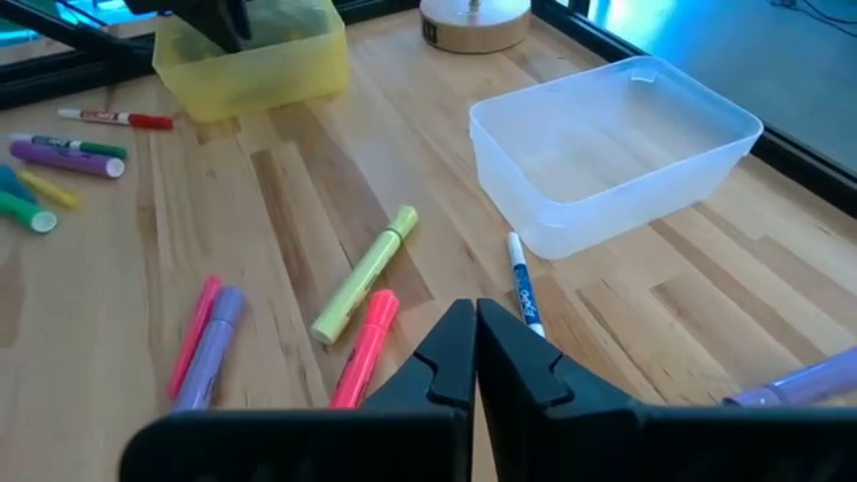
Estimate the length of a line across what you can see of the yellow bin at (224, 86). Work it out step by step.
True size ≈ 17.9 cm
Edges: (159, 74), (344, 39)
Size in the image = sqrt((344 - 159)^2 + (74 - 39)^2) = 188 px
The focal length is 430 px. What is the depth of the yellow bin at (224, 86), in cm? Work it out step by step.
Distance from the camera = focal length * true size / size in the image = 430 * 17.9 / 188 = 40.9 cm
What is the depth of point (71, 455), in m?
0.24
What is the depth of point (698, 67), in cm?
218.0
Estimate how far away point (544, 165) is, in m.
0.38
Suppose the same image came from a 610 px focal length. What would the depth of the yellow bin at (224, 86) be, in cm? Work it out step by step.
Distance from the camera = focal length * true size / size in the image = 610 * 17.9 / 188 = 58.1 cm
